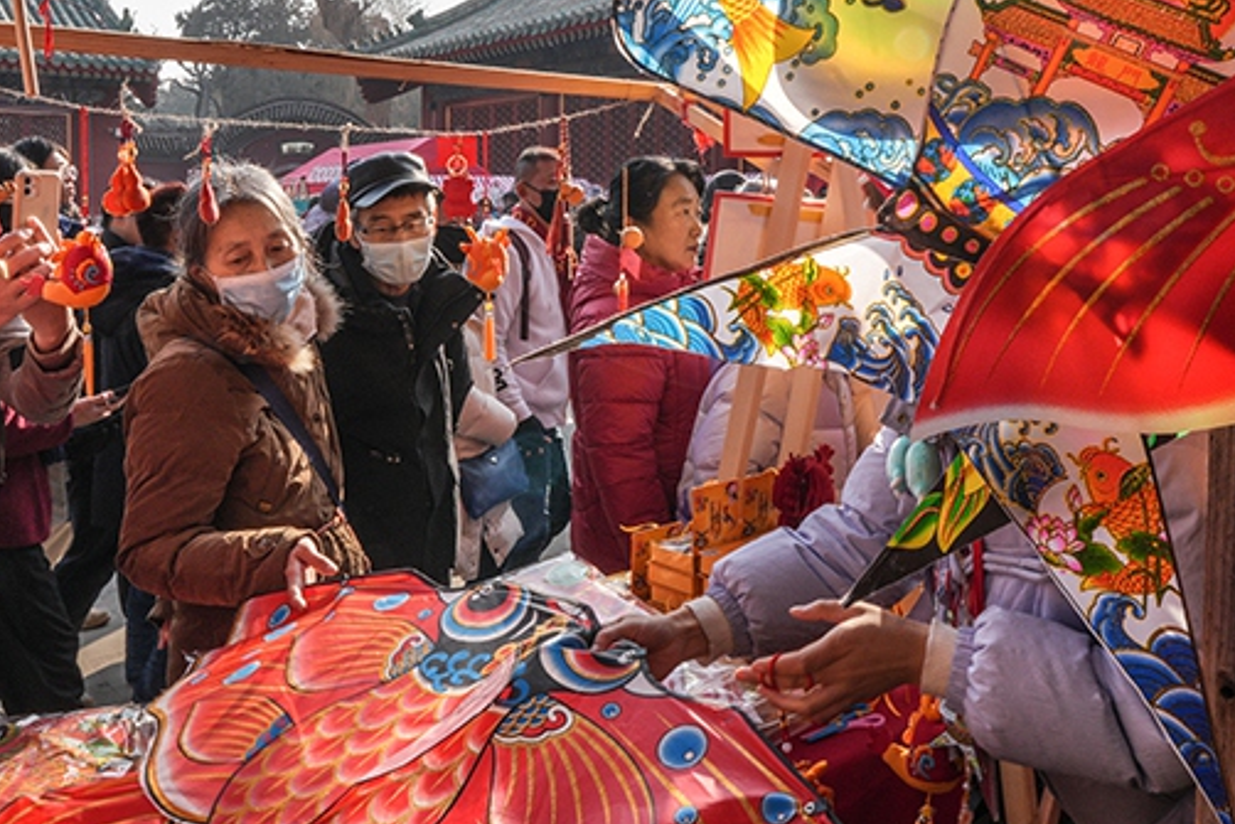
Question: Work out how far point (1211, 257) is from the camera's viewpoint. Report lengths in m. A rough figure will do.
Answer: about 0.9 meters

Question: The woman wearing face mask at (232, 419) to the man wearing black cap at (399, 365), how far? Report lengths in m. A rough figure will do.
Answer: about 0.8 meters

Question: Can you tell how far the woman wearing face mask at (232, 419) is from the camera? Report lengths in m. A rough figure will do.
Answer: about 2.0 meters

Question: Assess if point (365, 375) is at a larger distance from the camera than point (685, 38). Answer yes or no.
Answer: yes

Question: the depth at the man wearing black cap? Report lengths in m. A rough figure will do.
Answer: about 2.8 meters

